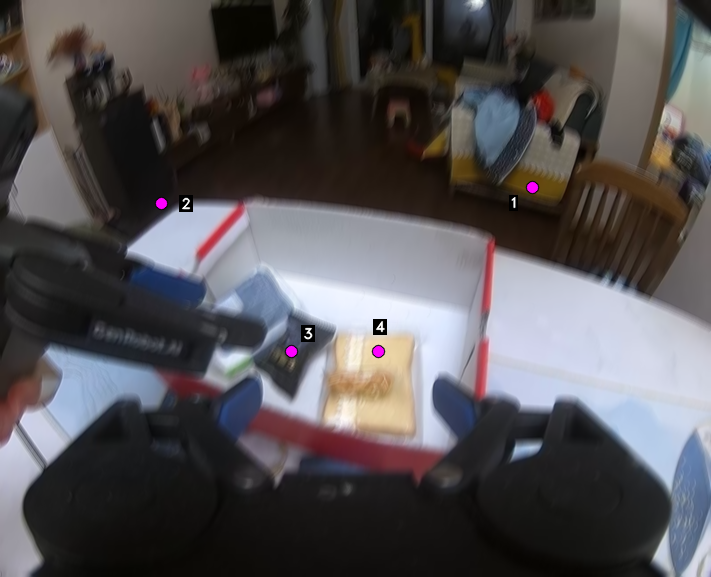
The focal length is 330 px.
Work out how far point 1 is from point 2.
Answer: Straight line: 245.1 cm.
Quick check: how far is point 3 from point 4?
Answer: Somewhere around 8.3 cm.
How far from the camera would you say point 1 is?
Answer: 150.1 cm or so.
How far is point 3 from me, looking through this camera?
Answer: That's 31.4 cm.
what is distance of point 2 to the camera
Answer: The depth is 209.6 cm.
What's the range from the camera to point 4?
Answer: Approximately 31.5 cm.
